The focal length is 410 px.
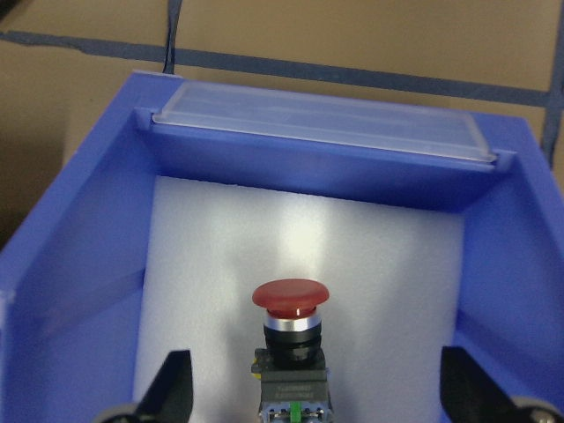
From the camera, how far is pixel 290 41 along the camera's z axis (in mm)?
255

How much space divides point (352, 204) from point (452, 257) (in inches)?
2.45

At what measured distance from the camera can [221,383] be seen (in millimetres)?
233

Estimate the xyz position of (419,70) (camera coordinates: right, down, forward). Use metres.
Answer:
(0.083, -0.087, 0.253)

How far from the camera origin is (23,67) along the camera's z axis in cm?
26.2

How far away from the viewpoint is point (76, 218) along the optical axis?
0.493 ft

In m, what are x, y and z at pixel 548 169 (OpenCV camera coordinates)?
(0.116, -0.018, 0.179)

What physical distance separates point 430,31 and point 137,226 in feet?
0.681

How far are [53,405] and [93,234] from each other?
64 millimetres

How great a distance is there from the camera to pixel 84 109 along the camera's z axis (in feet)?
0.859

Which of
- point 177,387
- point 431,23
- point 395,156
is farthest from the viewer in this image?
point 431,23

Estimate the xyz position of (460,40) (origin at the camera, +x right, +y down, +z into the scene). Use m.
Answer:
(0.108, -0.105, 0.251)

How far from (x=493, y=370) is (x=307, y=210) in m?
0.118

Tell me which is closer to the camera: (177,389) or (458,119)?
(177,389)

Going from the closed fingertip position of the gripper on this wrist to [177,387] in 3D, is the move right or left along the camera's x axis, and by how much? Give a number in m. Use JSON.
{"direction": "left", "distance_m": 0.045}

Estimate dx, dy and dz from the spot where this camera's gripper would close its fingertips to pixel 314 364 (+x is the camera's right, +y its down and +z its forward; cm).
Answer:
(0.3, 1.8, 4.3)

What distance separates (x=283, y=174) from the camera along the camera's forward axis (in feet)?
0.702

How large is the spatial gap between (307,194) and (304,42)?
0.324 feet

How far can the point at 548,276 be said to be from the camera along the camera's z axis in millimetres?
154

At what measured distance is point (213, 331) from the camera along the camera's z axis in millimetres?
232

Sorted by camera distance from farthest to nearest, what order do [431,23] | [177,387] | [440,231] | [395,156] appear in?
[431,23]
[440,231]
[395,156]
[177,387]

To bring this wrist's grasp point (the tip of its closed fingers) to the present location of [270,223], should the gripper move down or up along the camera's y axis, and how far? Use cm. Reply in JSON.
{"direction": "up", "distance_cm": 5.1}

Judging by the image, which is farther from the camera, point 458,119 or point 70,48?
point 70,48

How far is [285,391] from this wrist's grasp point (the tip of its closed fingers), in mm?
49

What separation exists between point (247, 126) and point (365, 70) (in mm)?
104

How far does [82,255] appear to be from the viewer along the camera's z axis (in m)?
0.157

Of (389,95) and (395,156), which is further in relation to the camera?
(389,95)
